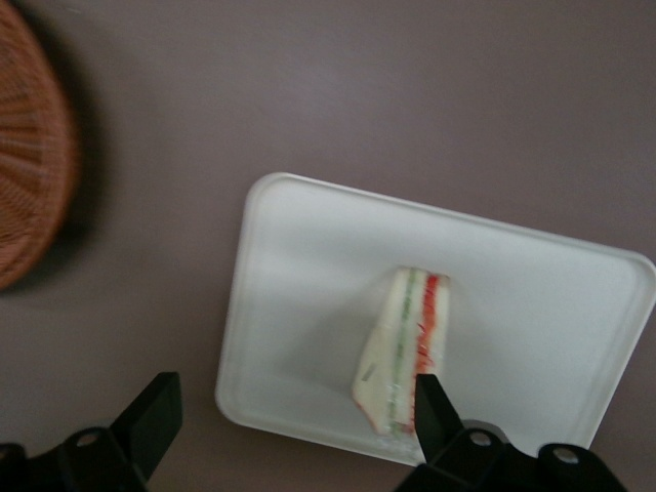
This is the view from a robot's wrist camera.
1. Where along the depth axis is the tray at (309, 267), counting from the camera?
The range from the camera to the tray at (309, 267) is 37.9 centimetres.
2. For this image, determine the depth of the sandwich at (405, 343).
From where the picture was taken, the sandwich at (405, 343) is about 35.4 centimetres away.
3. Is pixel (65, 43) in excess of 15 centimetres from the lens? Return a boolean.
true
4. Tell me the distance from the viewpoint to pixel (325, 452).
The picture puts pixel (325, 452) at a depth of 42.5 centimetres.
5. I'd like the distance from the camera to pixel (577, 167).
As far as I can tell, pixel (577, 167) is 34.1 centimetres from the camera.
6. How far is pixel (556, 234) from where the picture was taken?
The picture puts pixel (556, 234) at a depth of 35.5 centimetres.
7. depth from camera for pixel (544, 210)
Relative to the camera, pixel (544, 210) sits at a depth of 35.1 centimetres.
